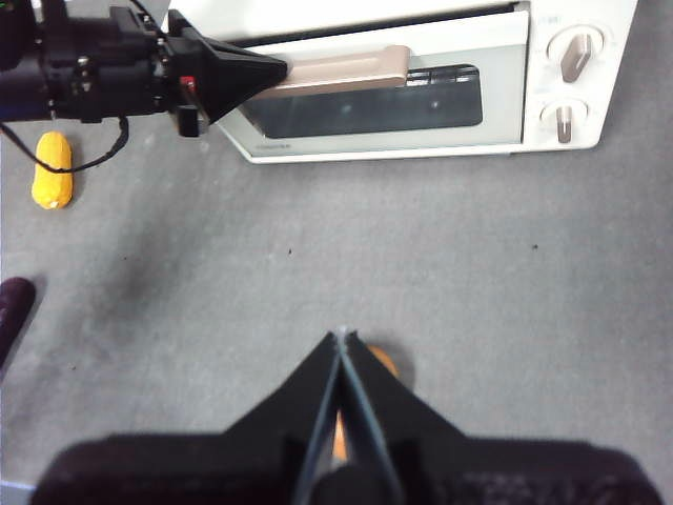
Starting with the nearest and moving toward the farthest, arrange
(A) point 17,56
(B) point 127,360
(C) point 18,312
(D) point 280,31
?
(A) point 17,56 < (D) point 280,31 < (B) point 127,360 < (C) point 18,312

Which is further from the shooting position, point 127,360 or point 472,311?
point 127,360

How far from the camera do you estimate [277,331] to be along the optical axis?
48.5 cm

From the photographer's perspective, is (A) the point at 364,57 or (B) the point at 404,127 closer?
(A) the point at 364,57

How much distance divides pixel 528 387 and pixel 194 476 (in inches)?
15.66

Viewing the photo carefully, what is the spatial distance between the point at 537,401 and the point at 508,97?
254 millimetres

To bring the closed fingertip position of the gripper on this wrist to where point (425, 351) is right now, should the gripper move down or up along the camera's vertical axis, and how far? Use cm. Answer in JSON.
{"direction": "down", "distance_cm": 6.7}

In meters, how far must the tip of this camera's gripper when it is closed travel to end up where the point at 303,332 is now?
0.35

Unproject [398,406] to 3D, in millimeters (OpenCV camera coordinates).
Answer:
(10, 29, 89)

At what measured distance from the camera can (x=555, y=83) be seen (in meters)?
0.37

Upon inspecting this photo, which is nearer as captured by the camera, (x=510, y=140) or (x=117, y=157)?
(x=510, y=140)

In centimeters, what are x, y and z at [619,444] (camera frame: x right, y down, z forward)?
(21.2, 14.9, 36.6)

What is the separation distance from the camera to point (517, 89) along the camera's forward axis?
387 millimetres

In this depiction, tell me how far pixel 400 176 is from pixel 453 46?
18.0cm

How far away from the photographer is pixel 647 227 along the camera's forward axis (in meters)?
0.43

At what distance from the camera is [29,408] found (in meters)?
0.53

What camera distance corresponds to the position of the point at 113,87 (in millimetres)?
328

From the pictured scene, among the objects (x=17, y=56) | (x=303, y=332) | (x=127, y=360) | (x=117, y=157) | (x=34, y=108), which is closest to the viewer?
(x=17, y=56)

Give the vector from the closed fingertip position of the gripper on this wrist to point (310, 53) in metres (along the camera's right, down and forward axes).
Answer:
(-0.026, -0.178, 0.231)

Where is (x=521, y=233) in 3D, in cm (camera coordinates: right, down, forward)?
(16.9, -1.7, 45.6)

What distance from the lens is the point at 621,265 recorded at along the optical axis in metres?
0.42

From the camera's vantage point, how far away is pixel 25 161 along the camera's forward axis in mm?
709

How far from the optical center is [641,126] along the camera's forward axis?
0.47 metres

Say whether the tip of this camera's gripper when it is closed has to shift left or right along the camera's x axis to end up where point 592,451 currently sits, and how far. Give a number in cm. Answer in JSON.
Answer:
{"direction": "right", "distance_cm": 3.0}

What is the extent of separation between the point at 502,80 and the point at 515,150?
0.10 metres

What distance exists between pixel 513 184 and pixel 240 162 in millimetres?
324

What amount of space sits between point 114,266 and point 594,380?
52.7 centimetres
